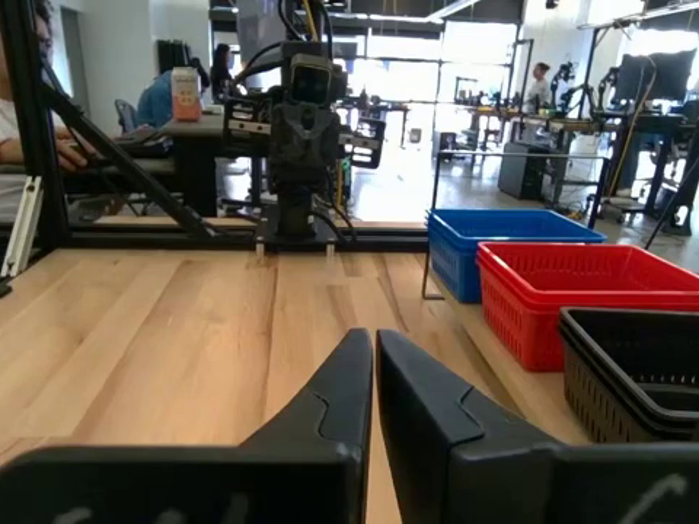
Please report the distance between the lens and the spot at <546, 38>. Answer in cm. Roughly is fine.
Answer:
I'd estimate 416 cm.
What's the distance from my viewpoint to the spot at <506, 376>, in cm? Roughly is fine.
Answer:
It's roughly 37 cm from the lens.
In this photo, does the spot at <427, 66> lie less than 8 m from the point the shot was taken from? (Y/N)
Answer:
Y.
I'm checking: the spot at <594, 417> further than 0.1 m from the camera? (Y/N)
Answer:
Y.
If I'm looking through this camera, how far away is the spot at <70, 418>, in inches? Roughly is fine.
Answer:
14 in, roughly.
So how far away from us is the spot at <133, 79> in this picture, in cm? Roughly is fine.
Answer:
The camera is 408 cm from the spot at <133, 79>.
